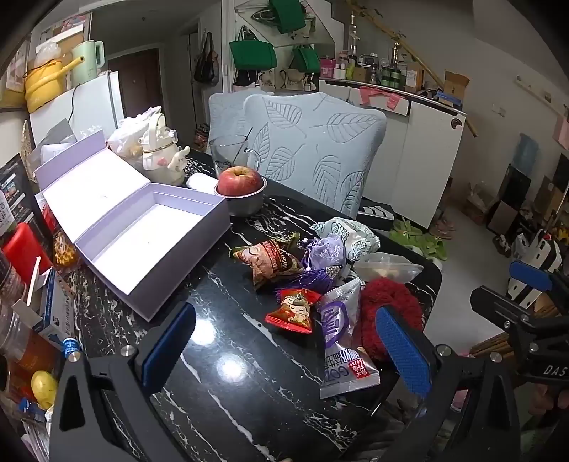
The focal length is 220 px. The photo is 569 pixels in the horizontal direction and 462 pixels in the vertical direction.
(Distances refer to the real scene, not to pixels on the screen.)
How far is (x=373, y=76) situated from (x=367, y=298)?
1716 millimetres

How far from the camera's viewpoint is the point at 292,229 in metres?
0.376

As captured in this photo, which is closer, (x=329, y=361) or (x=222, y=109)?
(x=329, y=361)

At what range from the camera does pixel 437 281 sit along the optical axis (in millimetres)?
287

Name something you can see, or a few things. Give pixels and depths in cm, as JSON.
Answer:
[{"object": "black marble table", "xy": [228, 341], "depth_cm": 22.5}]

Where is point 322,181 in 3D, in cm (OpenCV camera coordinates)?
(10.1, -15.5, 54.7)

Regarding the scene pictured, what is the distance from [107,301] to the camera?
24.6 cm

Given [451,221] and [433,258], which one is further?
[451,221]

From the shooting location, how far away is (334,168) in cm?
52.0

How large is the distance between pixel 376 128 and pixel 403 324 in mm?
464

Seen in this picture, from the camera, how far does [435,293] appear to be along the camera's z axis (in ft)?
0.891

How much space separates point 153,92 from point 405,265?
13.611 feet

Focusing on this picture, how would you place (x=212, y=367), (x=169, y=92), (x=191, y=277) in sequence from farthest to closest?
(x=169, y=92), (x=191, y=277), (x=212, y=367)

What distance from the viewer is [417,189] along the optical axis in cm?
136.1

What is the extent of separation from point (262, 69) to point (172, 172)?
1.840m

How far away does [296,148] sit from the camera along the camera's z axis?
0.571 meters

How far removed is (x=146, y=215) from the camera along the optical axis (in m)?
0.402

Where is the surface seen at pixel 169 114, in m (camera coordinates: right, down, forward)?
(-1.976, -2.187, 2.937)
